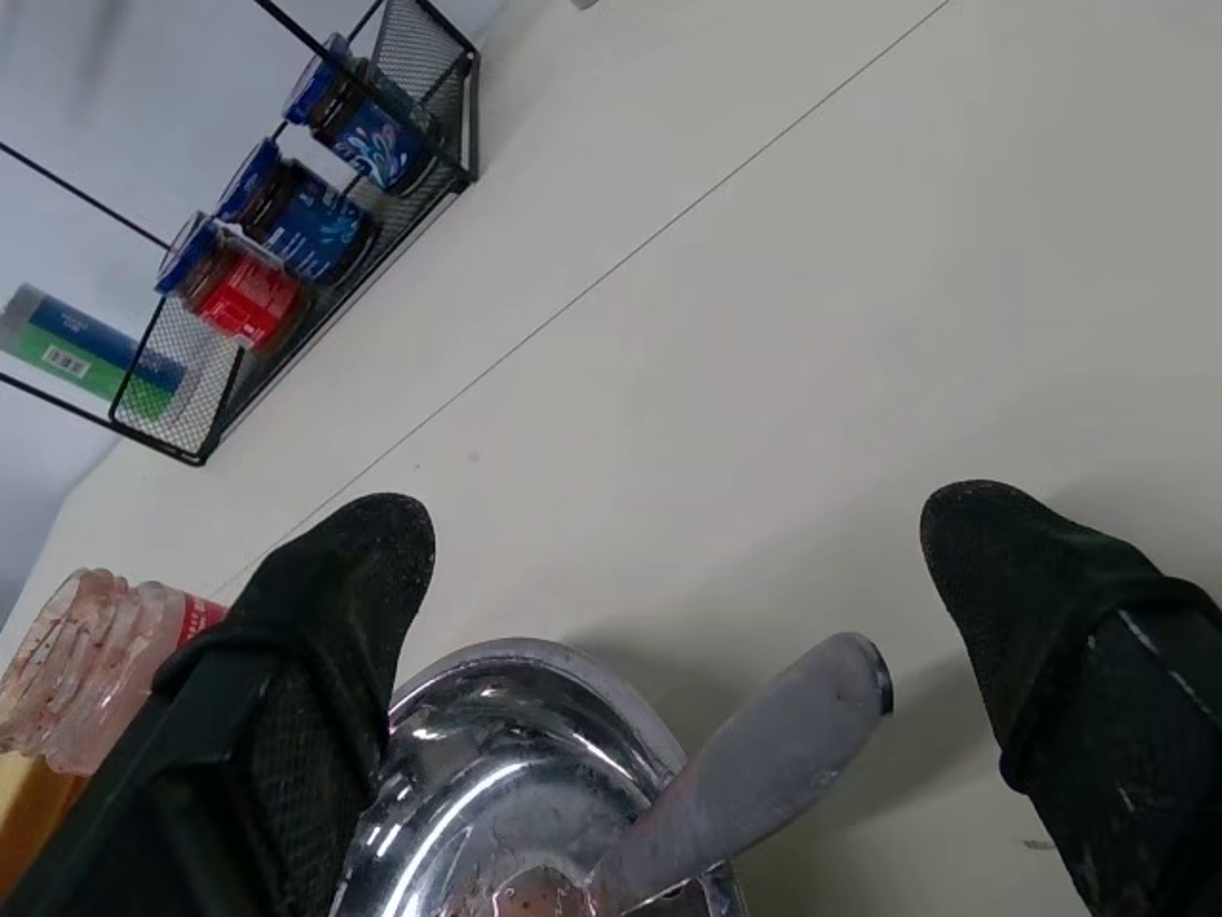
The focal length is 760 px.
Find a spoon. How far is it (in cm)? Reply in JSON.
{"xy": [774, 759], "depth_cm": 9.9}
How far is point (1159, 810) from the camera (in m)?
0.060
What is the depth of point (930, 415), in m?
0.148
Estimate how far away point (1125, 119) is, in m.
0.149
